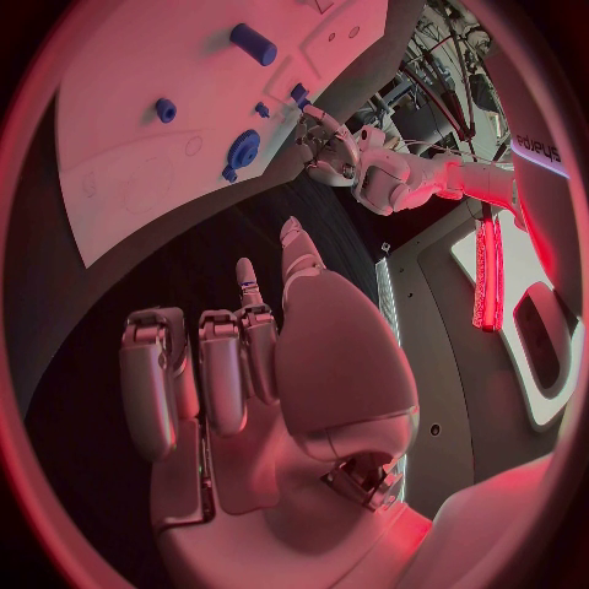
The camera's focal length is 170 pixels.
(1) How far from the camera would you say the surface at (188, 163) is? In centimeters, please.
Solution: 15.7
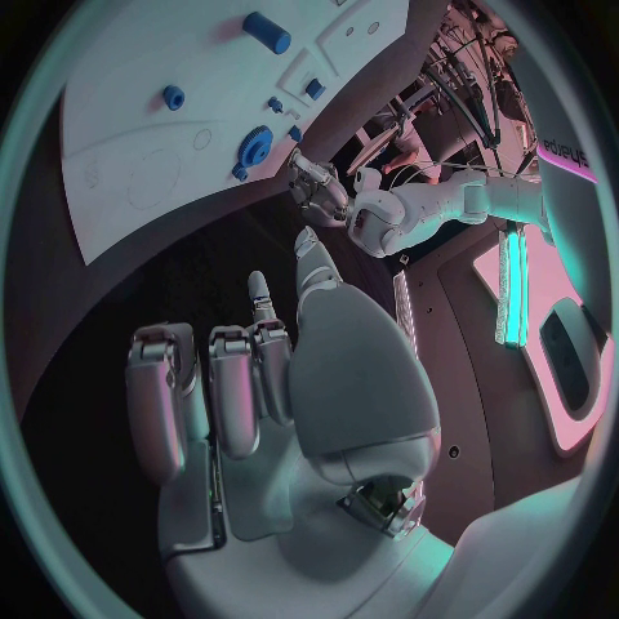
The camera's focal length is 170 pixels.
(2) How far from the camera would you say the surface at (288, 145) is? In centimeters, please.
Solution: 29.7
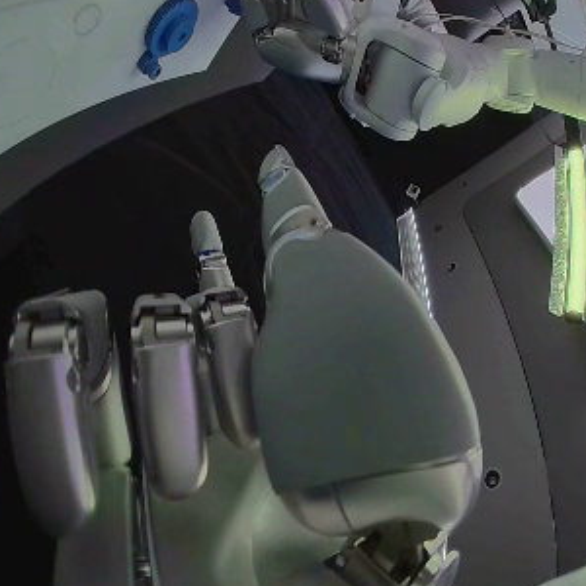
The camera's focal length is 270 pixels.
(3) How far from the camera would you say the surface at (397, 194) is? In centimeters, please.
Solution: 244.1
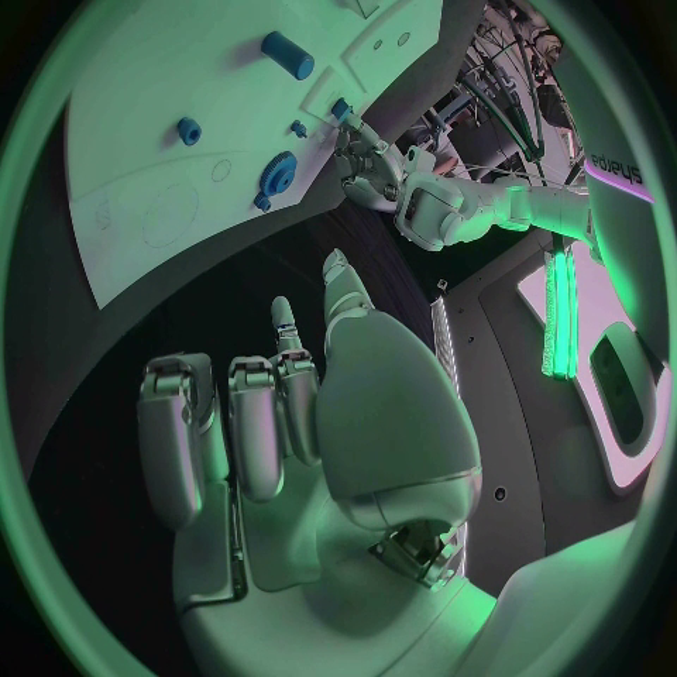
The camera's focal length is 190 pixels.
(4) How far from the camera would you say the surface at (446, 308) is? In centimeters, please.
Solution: 214.2
